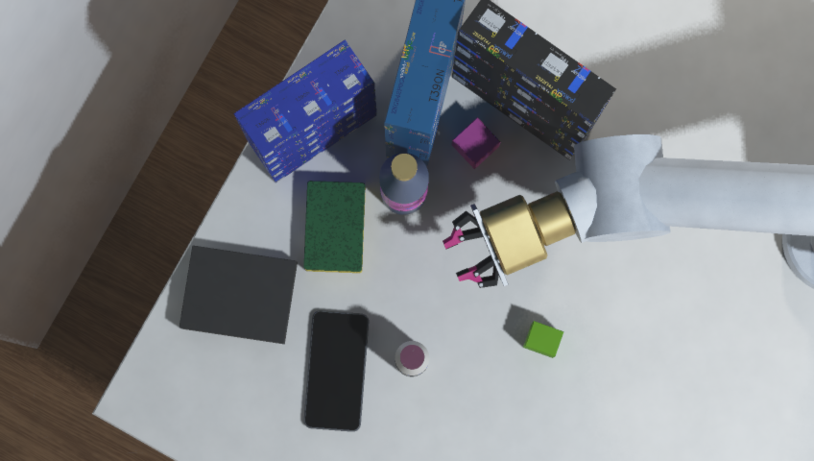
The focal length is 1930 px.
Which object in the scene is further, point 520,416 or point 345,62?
point 520,416

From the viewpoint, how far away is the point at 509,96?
2.357 m

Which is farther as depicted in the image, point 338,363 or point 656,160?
point 338,363

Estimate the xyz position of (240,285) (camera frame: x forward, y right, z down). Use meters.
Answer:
(2.432, -0.210, 0.070)

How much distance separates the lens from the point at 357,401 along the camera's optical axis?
7.992ft

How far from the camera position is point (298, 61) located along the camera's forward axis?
2.491 metres

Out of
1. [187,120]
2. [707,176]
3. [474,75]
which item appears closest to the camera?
[707,176]

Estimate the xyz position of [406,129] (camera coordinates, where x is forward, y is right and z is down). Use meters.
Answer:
(2.214, -0.001, -0.116)

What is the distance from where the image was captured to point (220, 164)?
3.405 meters

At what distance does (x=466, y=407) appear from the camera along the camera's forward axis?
244.4 cm

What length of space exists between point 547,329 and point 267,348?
0.357 meters

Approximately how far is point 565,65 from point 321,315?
483 mm

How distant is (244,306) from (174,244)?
98.5cm

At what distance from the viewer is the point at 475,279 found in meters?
2.318

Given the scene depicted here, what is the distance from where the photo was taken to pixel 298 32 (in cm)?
343.1

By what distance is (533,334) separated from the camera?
7.899ft

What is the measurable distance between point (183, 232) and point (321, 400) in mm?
1020
